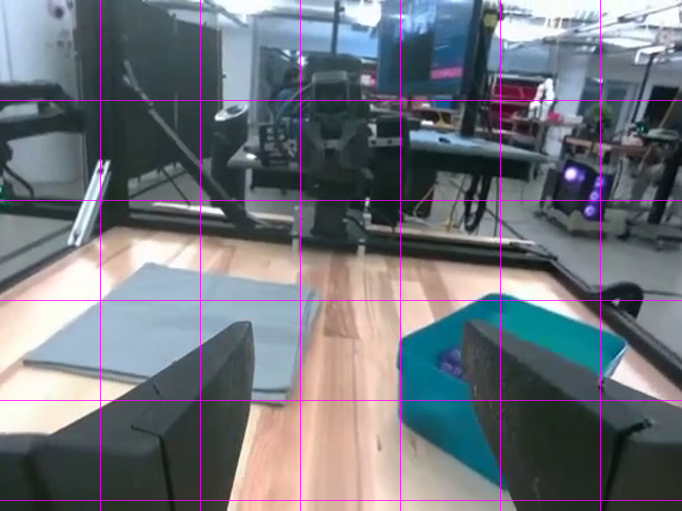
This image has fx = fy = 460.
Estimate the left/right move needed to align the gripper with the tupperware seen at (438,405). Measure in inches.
right by 3.2
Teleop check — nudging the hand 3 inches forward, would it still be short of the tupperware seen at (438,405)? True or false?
true
